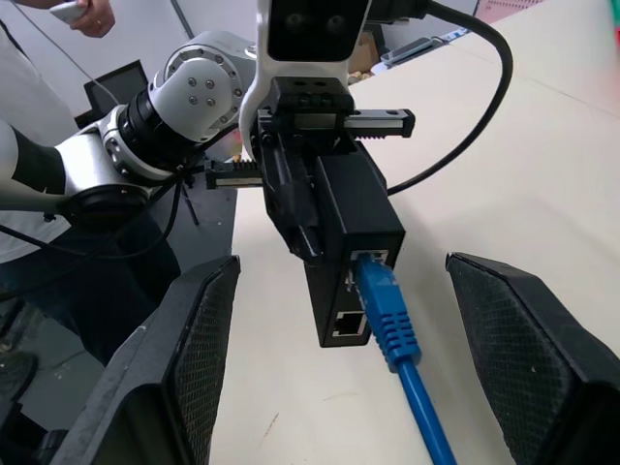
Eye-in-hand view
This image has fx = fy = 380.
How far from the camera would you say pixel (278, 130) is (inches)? 6.9
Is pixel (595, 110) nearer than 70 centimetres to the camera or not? Yep.
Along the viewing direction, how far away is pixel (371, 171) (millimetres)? 141
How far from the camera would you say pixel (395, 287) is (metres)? 0.111
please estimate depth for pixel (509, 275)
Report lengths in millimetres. 78
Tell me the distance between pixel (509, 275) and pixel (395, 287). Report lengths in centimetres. 3.7
